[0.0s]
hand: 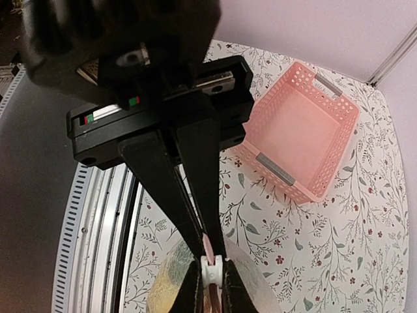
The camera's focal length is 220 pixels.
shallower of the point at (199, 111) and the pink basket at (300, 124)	point at (199, 111)
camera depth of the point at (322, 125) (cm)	51.4
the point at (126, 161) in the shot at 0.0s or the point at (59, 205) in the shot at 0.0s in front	point at (126, 161) in the shot at 0.0s
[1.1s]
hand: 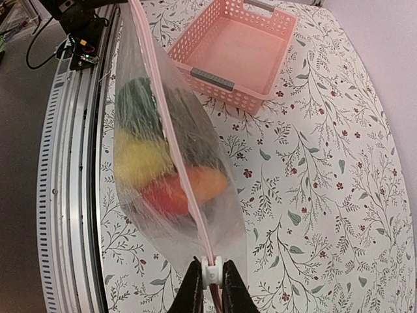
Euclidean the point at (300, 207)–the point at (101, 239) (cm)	36.8
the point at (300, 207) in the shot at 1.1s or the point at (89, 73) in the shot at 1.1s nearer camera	point at (300, 207) in the shot at 1.1s
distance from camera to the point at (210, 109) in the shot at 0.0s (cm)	9.5
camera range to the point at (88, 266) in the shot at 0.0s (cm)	33.8
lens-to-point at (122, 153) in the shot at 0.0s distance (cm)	9.0
